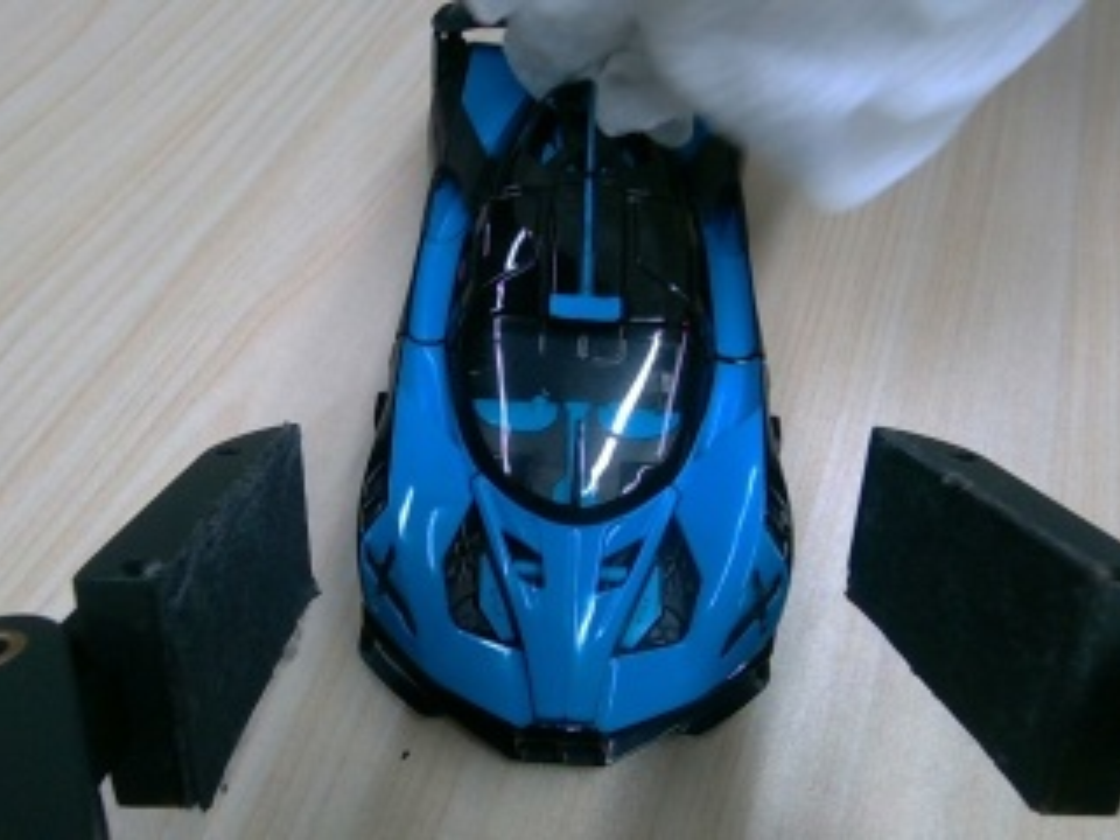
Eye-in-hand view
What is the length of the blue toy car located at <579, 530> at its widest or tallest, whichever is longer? Roughly 10.8 cm at its longest.
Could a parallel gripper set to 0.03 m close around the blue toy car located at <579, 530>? No.
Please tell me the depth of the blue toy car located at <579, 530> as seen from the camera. Maybe 11.8 cm.
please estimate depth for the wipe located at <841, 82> The wipe located at <841, 82> sits about 10.5 cm away.
